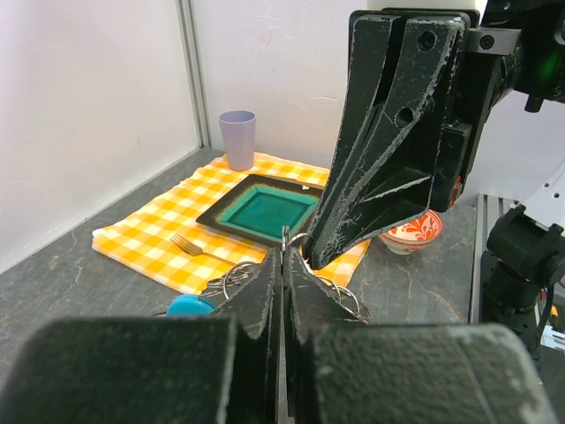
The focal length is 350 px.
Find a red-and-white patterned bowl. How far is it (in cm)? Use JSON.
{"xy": [420, 227], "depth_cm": 61.5}
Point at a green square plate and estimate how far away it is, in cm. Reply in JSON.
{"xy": [253, 211], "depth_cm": 69.0}
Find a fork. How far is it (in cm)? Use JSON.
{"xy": [187, 246], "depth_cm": 61.1}
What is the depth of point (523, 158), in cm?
68.5
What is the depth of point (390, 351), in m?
0.03
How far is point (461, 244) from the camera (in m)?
0.62
